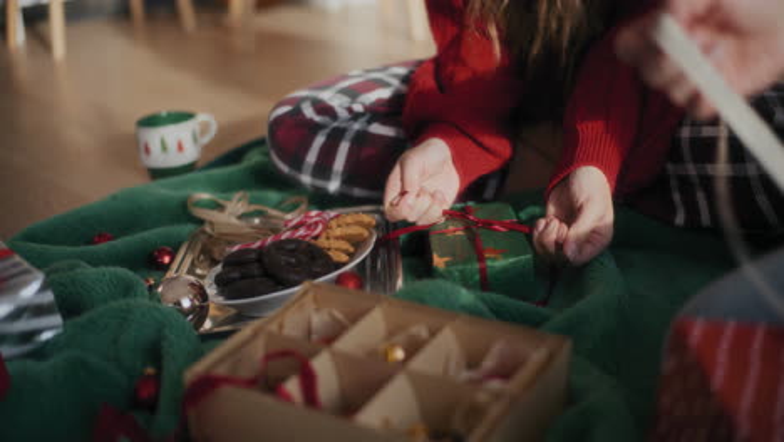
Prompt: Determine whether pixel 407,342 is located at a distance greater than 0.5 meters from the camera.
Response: Yep

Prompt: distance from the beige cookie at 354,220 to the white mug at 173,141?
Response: 0.48 meters

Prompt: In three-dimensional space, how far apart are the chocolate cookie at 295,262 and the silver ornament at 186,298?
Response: 0.13 meters

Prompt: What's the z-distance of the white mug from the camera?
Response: 1.69 meters

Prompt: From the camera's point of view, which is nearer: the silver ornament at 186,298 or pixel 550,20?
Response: The silver ornament at 186,298

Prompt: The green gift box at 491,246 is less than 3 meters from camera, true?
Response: Yep

